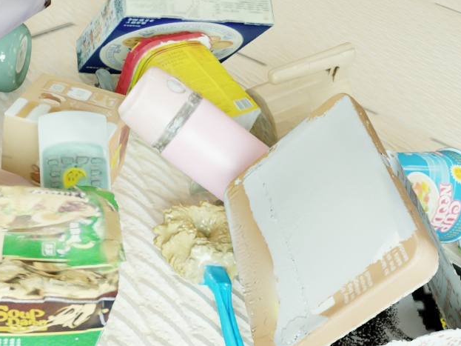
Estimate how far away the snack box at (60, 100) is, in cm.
63.0
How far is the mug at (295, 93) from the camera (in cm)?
75.8
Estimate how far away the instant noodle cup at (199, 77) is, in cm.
72.1
